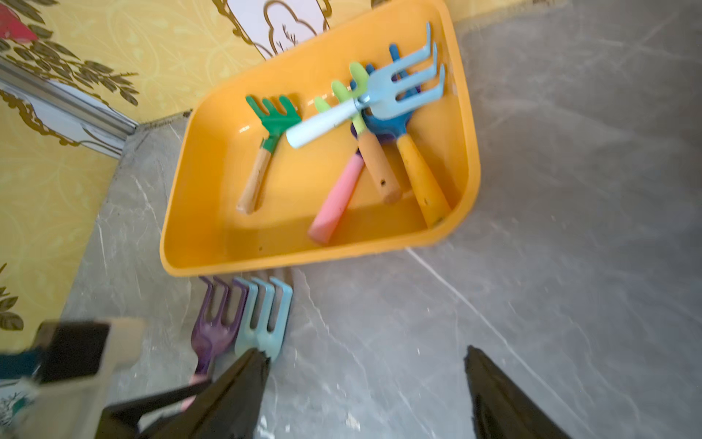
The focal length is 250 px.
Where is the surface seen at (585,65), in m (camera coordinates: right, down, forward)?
(0.219, -0.139, 0.235)

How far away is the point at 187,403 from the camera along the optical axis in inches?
8.21

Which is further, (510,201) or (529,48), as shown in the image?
(529,48)

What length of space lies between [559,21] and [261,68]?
1.124ft

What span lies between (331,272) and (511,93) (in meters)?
0.258

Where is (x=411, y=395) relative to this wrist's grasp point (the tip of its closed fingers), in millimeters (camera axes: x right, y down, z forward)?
(47, 89, 116)

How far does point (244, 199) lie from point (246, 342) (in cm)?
16.5

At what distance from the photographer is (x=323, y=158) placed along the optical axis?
32.1 cm

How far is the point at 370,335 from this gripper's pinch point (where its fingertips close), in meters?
0.152

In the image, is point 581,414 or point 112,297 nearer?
point 581,414

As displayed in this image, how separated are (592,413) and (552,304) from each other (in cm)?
6.7

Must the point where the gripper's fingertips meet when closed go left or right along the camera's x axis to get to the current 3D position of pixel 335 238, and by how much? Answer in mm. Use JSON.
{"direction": "left", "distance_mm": 23}

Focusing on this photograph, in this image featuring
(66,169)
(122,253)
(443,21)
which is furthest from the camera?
(66,169)

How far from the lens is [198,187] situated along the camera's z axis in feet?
1.130

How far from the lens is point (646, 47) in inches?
8.66

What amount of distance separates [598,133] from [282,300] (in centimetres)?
34.1

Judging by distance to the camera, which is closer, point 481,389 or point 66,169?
point 481,389

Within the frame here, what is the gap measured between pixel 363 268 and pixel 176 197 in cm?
25.4

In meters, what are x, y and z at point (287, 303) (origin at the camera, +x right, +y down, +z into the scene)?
(-0.078, 0.088, 0.279)

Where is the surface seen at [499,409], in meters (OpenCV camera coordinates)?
(0.040, 0.049, 0.068)

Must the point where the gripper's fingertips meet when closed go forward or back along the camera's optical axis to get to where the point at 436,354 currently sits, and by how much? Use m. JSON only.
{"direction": "forward", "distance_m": 0.118}

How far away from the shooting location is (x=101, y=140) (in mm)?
576

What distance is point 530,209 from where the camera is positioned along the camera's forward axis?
218mm

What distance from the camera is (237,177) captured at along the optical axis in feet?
1.237

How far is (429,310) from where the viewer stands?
22.5 cm

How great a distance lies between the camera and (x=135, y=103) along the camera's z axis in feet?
1.735

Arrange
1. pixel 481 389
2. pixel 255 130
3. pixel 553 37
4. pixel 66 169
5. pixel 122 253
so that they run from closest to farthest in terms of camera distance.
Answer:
pixel 481 389, pixel 553 37, pixel 255 130, pixel 122 253, pixel 66 169
